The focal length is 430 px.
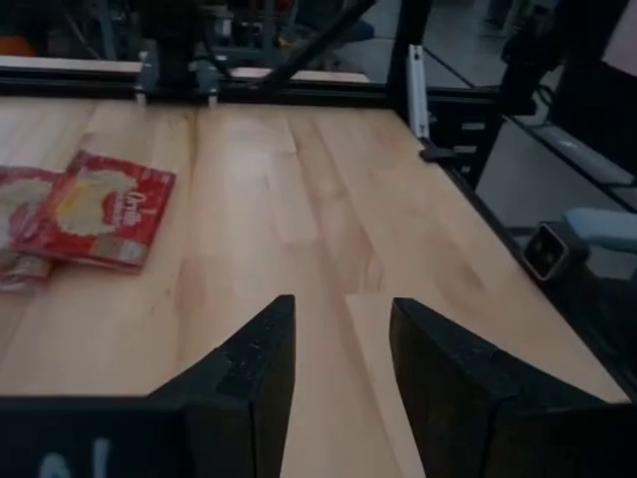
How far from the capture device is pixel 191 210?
442mm

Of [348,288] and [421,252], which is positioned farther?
[421,252]

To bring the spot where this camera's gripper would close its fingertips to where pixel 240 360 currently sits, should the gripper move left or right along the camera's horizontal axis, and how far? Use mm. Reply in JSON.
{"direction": "left", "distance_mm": 20}

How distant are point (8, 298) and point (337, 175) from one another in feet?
1.18

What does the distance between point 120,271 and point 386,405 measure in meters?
0.24

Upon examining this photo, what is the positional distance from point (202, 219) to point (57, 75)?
0.43m

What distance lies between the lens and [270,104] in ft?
2.27

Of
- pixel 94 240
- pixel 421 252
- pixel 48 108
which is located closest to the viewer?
pixel 94 240

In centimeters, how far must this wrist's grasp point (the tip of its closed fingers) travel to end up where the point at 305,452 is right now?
18.6

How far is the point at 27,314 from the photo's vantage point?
31.2 cm

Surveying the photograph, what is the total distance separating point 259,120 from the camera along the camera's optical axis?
639 millimetres

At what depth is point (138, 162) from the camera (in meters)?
0.51

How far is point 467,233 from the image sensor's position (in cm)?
47.0

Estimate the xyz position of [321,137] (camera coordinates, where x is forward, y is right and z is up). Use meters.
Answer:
(0.619, 0.004, 0.146)

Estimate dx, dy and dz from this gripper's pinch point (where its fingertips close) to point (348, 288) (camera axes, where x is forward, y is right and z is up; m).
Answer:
(0.269, 0.018, -0.024)

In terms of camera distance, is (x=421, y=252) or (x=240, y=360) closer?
(x=240, y=360)

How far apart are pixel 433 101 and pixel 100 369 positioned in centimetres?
65.2

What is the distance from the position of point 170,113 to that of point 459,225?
43.2 cm

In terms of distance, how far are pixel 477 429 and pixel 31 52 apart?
9.886 feet

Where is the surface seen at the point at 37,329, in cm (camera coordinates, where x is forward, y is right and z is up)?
(30.3, -20.3, -6.6)

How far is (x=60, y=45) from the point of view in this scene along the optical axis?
2737mm

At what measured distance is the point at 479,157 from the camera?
816mm

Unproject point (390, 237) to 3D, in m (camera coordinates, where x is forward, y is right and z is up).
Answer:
(0.446, 0.074, 0.002)

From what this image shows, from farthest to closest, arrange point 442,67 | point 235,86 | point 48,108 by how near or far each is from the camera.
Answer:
point 442,67 → point 235,86 → point 48,108

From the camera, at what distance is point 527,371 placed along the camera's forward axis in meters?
0.07

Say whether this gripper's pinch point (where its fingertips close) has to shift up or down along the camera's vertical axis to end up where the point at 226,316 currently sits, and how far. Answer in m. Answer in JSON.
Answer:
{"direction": "down", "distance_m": 0.041}

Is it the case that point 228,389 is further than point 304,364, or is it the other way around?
point 304,364
